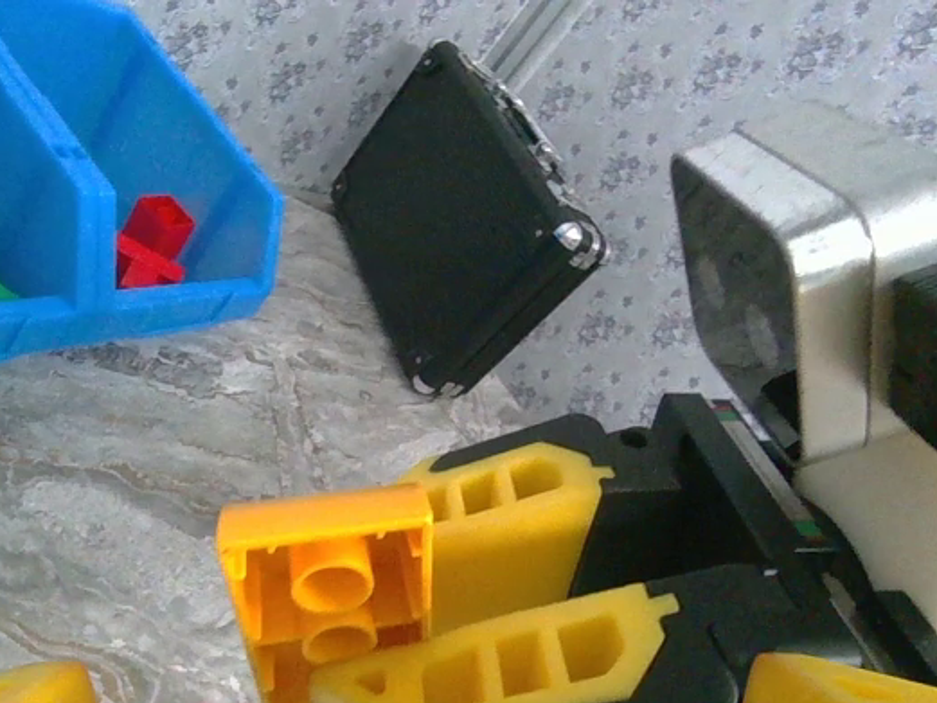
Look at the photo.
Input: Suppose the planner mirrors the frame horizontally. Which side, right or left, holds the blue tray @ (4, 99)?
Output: Right.
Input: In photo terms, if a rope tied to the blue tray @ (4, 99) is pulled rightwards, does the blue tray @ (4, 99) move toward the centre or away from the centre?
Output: Toward the centre.
